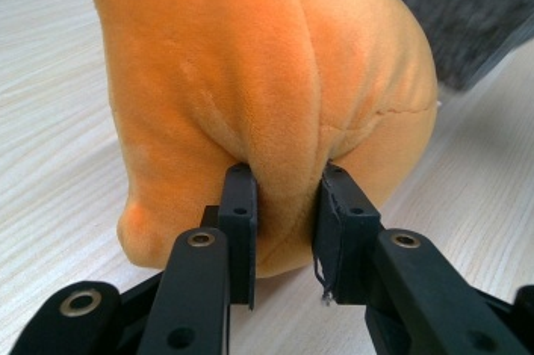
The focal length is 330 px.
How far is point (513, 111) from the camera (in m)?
0.232
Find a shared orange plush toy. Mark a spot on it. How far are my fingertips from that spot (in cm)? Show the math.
Where the fingertips would meet: at (283, 195), depth: about 11.4 cm
Shared orange plush toy: at (276, 80), depth: about 7.9 cm
Ahead = object depth - fingertip depth = 7.9 - 11.4 = -3.5 cm
Right of the fingertips: about -0.5 cm
Down from the fingertips: about -3.0 cm
Total distance = sqrt(ahead^2 + right^2 + down^2) = sqrt((-3.5)^2 + (-0.5)^2 + (-3.0)^2) = 4.6 cm
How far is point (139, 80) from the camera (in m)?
0.088
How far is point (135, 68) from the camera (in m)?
0.088
